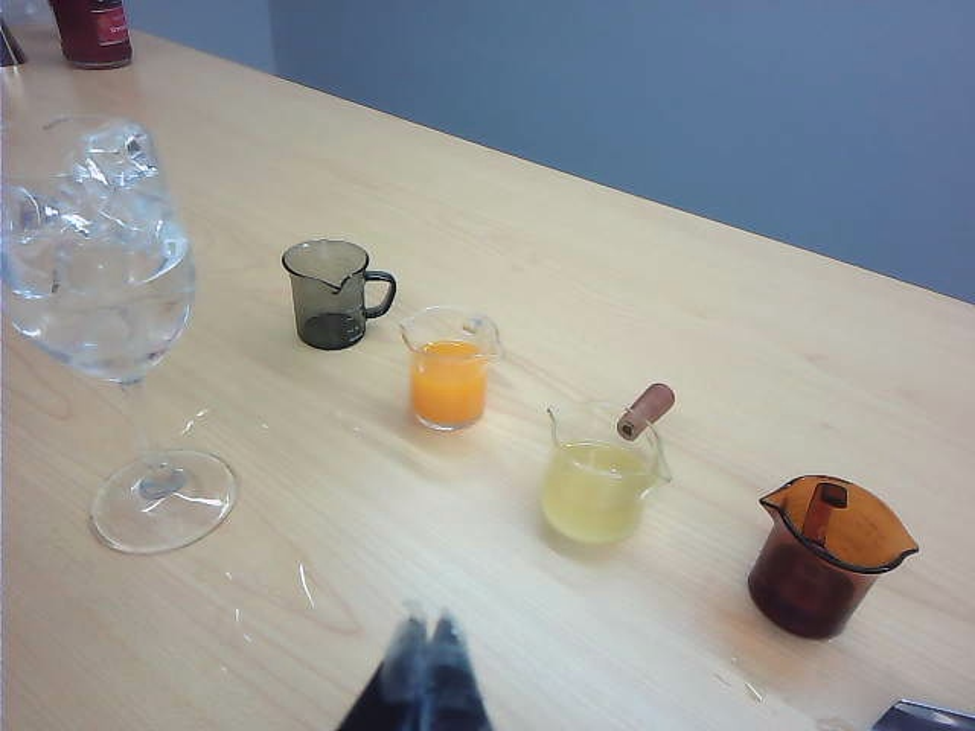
Q: Sideways move to line up with the goblet at (107, 305), please. I need it in cm. Count right as positive.
A: -15.1
Q: How much more must the gripper move forward for its fingers to be level with the goblet at (107, 305), in cm?
A: 18.5
